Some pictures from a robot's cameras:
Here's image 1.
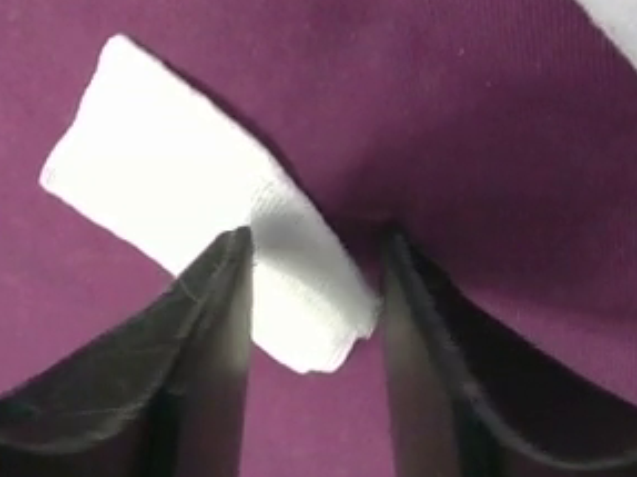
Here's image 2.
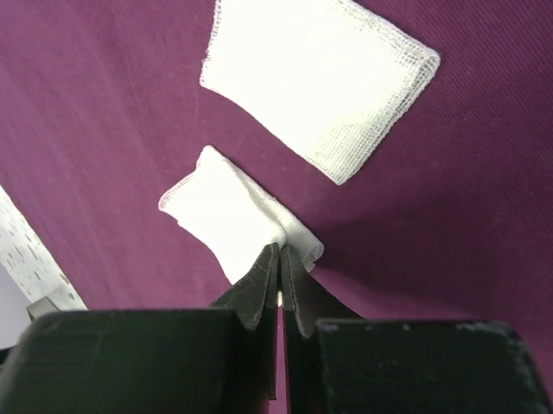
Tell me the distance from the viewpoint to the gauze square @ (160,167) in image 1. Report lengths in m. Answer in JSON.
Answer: {"value_m": 0.159}
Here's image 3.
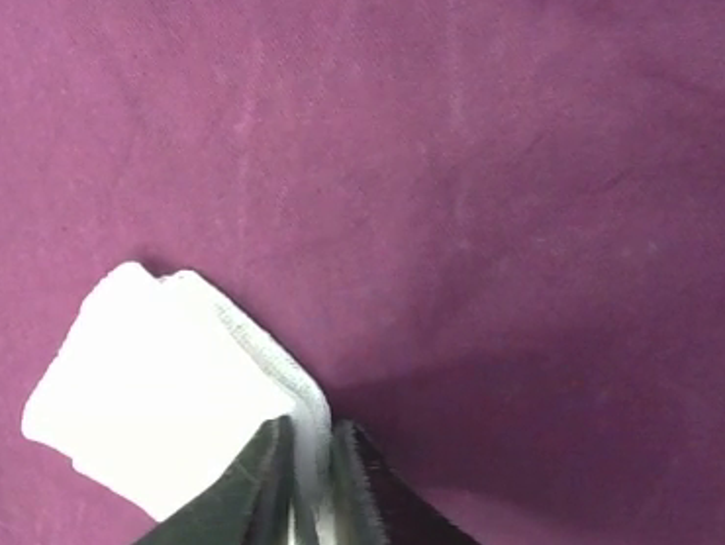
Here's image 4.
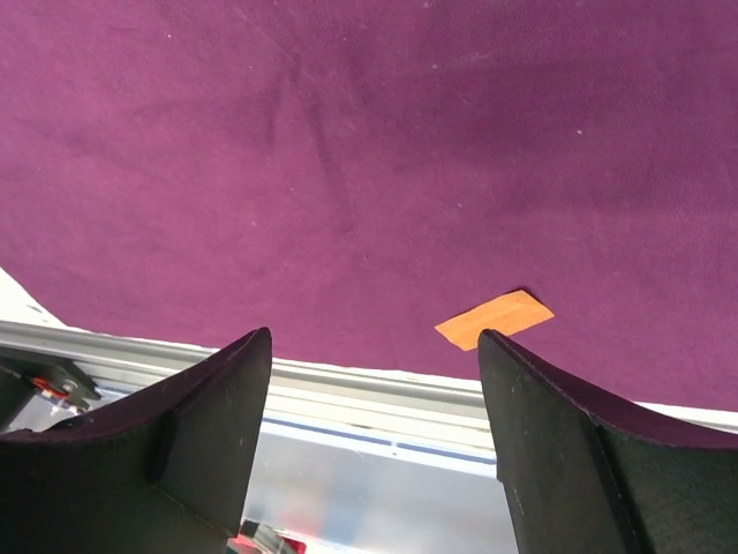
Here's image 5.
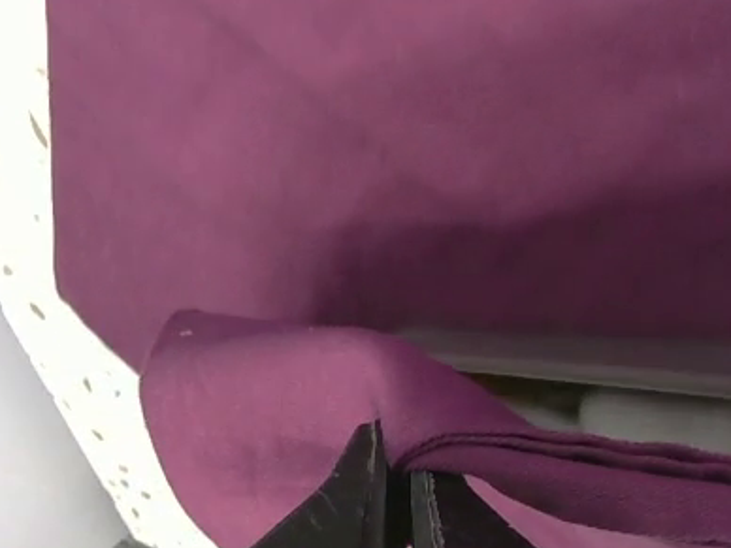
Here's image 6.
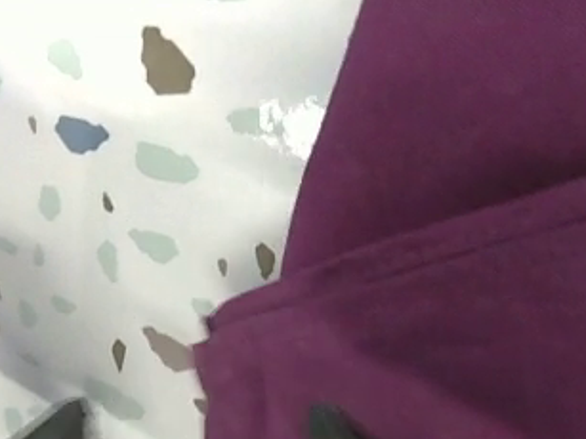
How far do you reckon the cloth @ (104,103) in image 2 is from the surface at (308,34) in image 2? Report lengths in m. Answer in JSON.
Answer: {"value_m": 0.125}
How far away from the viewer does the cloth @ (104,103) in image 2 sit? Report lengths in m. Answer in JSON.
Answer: {"value_m": 0.173}
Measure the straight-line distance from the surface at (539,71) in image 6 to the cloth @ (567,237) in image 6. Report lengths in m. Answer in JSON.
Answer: {"value_m": 0.033}
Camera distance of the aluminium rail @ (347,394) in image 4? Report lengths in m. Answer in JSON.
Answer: {"value_m": 0.335}
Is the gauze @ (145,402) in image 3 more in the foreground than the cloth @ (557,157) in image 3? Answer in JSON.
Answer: {"value": false}
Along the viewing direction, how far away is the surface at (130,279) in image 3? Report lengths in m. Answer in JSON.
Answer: {"value_m": 0.152}
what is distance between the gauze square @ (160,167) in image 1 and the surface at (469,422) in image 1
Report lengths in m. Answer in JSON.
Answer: {"value_m": 0.099}
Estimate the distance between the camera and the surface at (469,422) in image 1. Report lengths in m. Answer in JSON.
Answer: {"value_m": 0.073}
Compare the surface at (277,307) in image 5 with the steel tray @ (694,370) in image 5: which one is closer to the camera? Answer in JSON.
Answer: {"value": "steel tray @ (694,370) in image 5"}
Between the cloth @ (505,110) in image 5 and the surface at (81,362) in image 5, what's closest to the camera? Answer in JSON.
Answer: {"value": "cloth @ (505,110) in image 5"}
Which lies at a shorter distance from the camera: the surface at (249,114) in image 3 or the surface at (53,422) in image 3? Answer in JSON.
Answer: {"value": "surface at (249,114) in image 3"}
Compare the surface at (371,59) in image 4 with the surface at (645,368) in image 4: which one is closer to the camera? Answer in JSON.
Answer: {"value": "surface at (371,59) in image 4"}
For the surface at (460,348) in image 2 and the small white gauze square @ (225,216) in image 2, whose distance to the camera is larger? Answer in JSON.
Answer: {"value": "small white gauze square @ (225,216) in image 2"}
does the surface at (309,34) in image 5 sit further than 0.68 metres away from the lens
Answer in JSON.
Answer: {"value": false}
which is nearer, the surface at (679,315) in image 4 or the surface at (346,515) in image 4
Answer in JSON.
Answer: {"value": "surface at (679,315) in image 4"}
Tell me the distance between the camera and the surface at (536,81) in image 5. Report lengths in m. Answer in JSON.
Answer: {"value_m": 0.234}
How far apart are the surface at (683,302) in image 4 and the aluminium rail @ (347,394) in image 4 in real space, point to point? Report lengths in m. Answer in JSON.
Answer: {"value_m": 0.224}
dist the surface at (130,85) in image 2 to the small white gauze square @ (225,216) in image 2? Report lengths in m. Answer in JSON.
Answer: {"value_m": 0.074}
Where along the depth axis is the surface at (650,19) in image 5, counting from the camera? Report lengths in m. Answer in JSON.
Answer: {"value_m": 0.204}
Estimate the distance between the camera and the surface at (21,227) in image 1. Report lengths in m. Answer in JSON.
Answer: {"value_m": 0.196}
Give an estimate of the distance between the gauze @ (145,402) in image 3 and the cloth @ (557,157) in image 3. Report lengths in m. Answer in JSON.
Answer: {"value_m": 0.094}
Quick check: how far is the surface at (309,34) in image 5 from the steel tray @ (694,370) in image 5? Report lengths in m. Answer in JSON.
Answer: {"value_m": 0.179}
